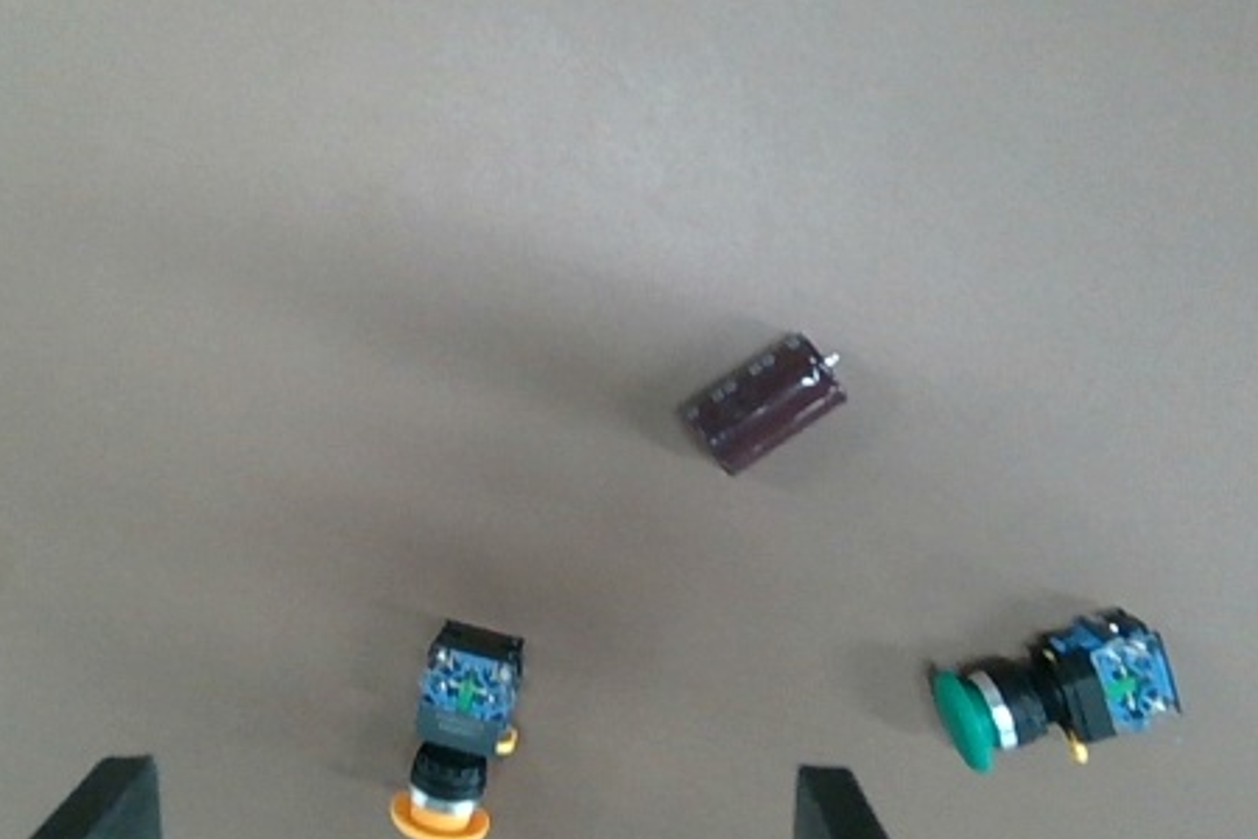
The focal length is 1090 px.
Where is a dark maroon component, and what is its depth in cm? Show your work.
Location: (753, 409)
Endpoints: (703, 442), (833, 355)
Size in the image = √((833 - 703)² + (442 - 355)²) = 156 px
Physical size ≈ 5.5 cm
Distance from the camera = focal length × physical size / size in the image = 1090 × 5.5 / 156 = 38.4 cm
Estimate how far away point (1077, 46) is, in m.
0.380
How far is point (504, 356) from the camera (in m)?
0.412
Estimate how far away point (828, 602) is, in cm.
41.7
